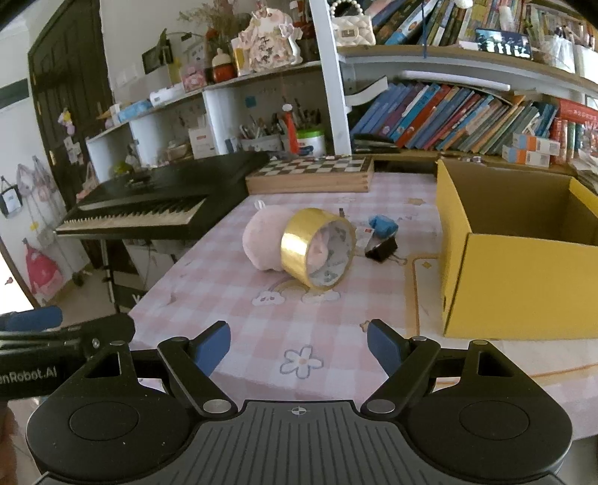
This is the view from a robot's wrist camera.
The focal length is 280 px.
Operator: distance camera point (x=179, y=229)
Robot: 22.5 in from the camera.
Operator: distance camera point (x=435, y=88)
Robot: 22.6 in from the camera.
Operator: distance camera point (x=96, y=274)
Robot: 76.1 in from the camera.
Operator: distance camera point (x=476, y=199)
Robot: 13.5 in from the camera.
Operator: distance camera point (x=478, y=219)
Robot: 14.1 in from the camera.
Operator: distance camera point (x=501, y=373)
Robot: 2.5 in from the camera.
